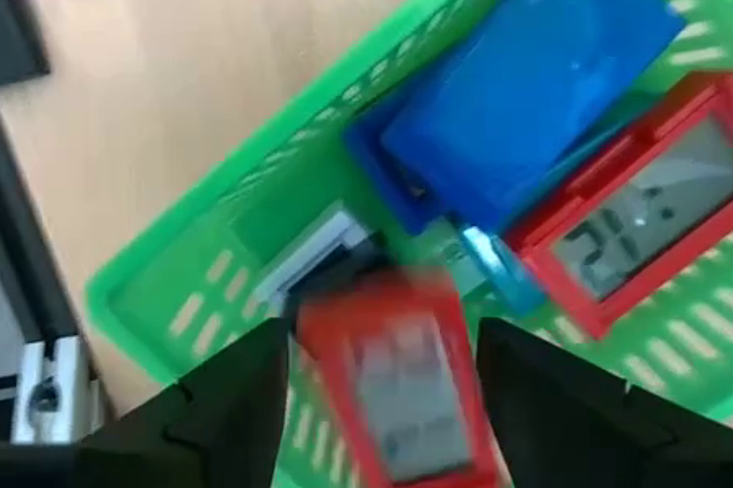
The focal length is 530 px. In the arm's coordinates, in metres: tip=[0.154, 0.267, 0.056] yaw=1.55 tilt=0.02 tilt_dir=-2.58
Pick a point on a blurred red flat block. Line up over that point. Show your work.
Blurred red flat block: at (403, 392)
Going straight down, the gripper lands at: (382, 337)
Error right in the image: about 0.004 m
Error up in the image: about -0.009 m
Image right, in the arm's axes = (cos(yaw), sin(yaw)) = (cos(1.55), sin(1.55)) = (0.021, 1.000)
Image up, in the arm's axes = (-sin(yaw), cos(yaw)) = (-1.000, 0.021)
Move = error right * image right + error up * image up = 0.004 * (0.021, 1.000) + (-0.009) * (-1.000, 0.021) = (0.009, 0.004) m
Target = tip + move = (0.154, 0.267) + (0.009, 0.004) = (0.163, 0.271) m
Length of the move = sqrt(0.009^2 + 0.004^2) = 0.010 m
Lined up before moving (within 0.02 m)? 0.010 < 0.02, so yes
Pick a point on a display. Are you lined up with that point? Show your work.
Display: at (647, 205)
Going straight down, the gripper lands at: (382, 337)
Error right in the image: about 0.066 m
Error up in the image: about 0.021 m
Image right, in the arm's axes = (cos(yaw), sin(yaw)) = (cos(1.55), sin(1.55)) = (0.021, 1.000)
Image up, in the arm's axes = (-sin(yaw), cos(yaw)) = (-1.000, 0.021)
Move = error right * image right + error up * image up = 0.066 * (0.021, 1.000) + 0.021 * (-1.000, 0.021) = (-0.020, 0.066) m
Target = tip + move = (0.154, 0.267) + (-0.020, 0.066) = (0.134, 0.333) m
Length of the move = sqrt((-0.020)^2 + 0.066^2) = 0.069 m
Lined up (within 0.02 m)? 0.069 >= 0.02, so no
